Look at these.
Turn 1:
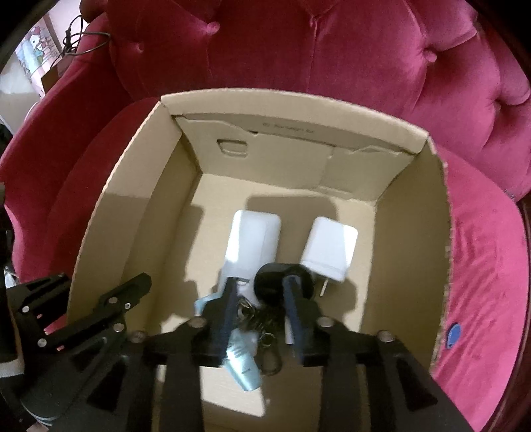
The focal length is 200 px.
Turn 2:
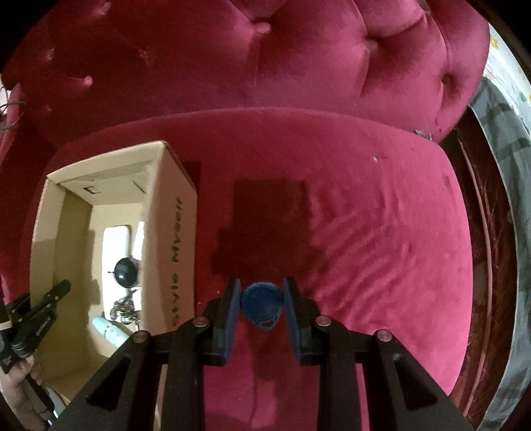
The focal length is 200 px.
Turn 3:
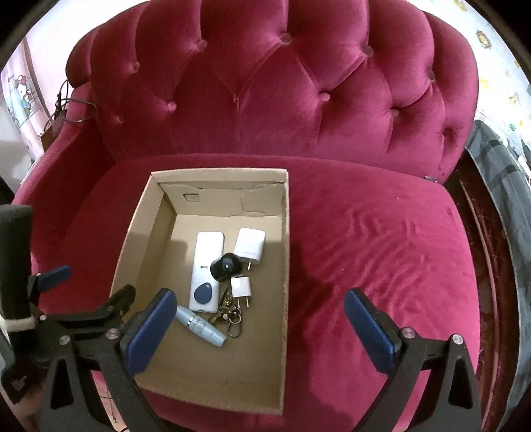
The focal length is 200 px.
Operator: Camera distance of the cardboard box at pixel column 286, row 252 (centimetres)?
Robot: 21.6
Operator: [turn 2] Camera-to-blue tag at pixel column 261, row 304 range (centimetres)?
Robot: 11.5
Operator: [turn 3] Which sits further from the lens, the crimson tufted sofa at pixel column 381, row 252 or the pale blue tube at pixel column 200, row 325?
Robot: crimson tufted sofa
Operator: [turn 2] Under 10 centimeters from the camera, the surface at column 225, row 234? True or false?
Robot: false
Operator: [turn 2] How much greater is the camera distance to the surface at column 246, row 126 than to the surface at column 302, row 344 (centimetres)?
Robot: 22.9
